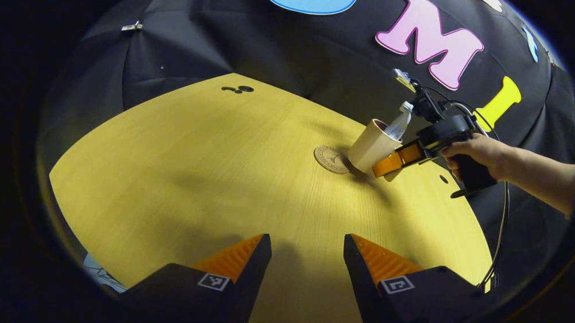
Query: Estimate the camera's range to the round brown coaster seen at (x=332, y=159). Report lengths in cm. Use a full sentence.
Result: In camera coordinates, the round brown coaster seen at (x=332, y=159) has a depth of 39.1 centimetres.
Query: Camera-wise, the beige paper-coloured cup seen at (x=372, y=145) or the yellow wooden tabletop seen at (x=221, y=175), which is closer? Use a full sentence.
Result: Depth-wise, of the beige paper-coloured cup seen at (x=372, y=145) and the yellow wooden tabletop seen at (x=221, y=175), the nearer is the yellow wooden tabletop.
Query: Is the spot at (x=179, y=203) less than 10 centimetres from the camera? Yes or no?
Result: no
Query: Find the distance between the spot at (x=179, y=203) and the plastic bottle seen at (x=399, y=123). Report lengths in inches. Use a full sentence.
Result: distance from the spot at (x=179, y=203) to the plastic bottle seen at (x=399, y=123) is roughly 15.0 inches
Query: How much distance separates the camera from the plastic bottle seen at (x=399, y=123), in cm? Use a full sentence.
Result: The distance between the lens and the plastic bottle seen at (x=399, y=123) is 28.7 centimetres.
